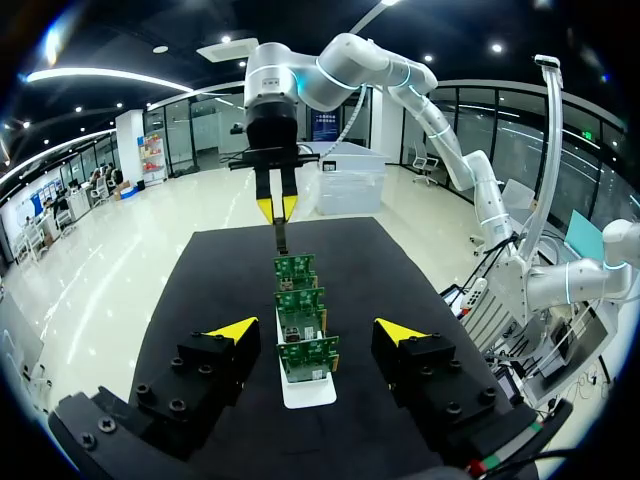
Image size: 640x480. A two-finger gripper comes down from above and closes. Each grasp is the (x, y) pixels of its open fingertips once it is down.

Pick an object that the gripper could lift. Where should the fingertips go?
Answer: [[268, 358], [345, 340]]

